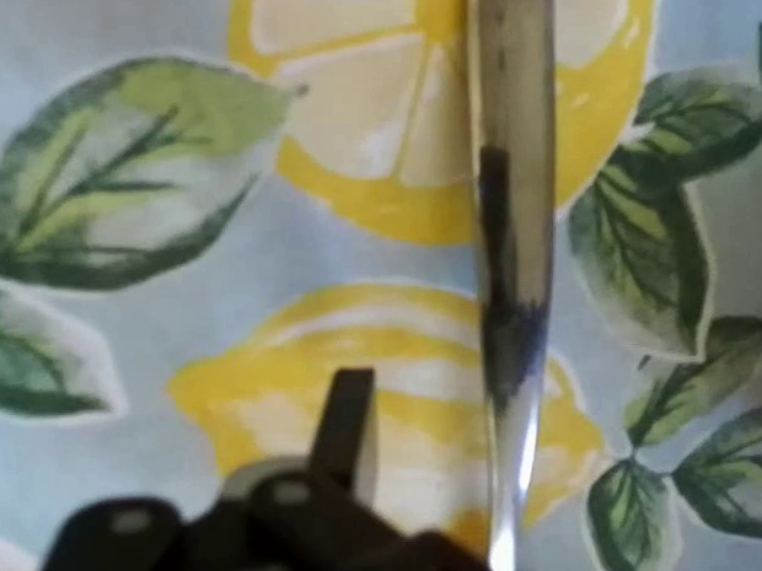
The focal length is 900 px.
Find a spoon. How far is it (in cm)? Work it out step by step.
Position in the image: (511, 192)
Edges: (477, 213), (554, 214)
Apparent size = sqrt((554 - 477)^2 + (214 - 213)^2) = 77 px
True size: about 1.5 cm
Depth = focal length * true size / apparent size = 900 * 1.5 / 77 = 17.5 cm
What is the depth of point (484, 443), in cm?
18.3
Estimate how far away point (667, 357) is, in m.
0.19
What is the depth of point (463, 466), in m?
0.18
